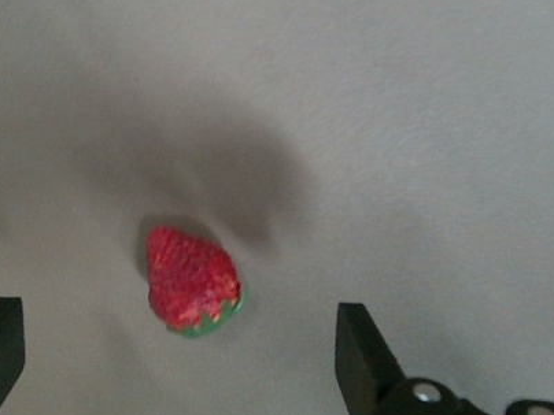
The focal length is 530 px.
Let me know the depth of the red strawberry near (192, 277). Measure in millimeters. 173
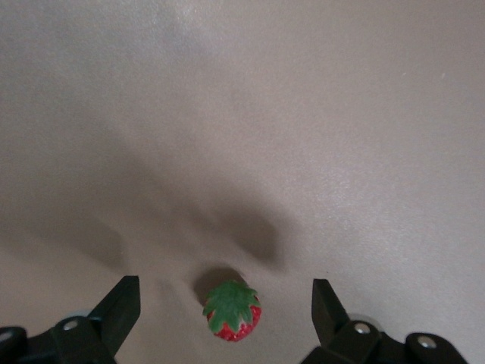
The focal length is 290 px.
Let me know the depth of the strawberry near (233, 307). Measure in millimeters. 158
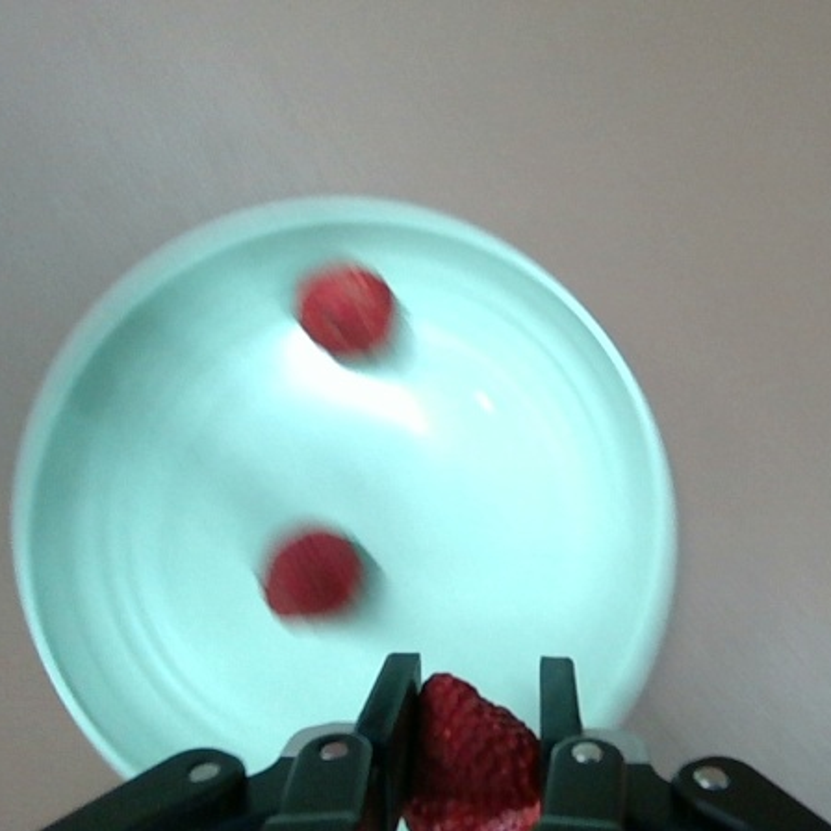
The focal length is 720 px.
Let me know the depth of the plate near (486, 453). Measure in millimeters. 243
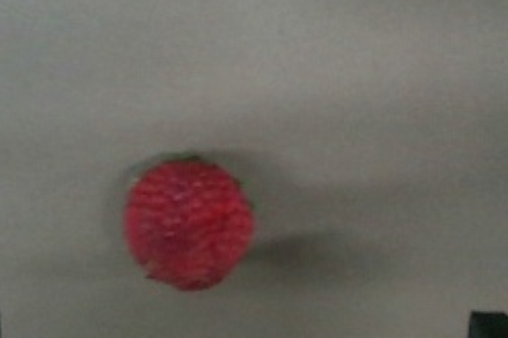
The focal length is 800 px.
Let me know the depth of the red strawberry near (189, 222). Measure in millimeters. 182
